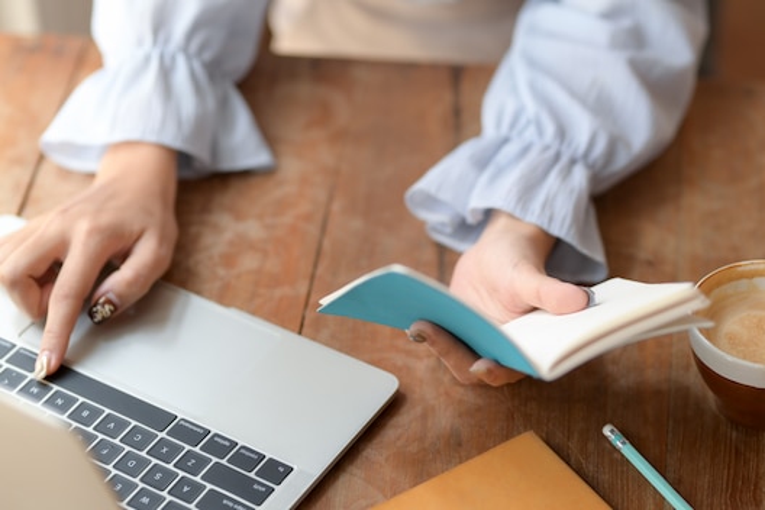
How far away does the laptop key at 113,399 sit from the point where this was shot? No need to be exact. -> Depth: 106 centimeters.
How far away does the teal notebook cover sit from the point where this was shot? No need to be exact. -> Depth: 100 centimeters.
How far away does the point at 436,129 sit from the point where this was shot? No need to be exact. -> Depth: 130 centimeters.
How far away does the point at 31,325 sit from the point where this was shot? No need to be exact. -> Depth: 112 centimeters.
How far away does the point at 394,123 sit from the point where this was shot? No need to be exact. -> Depth: 131 centimeters.
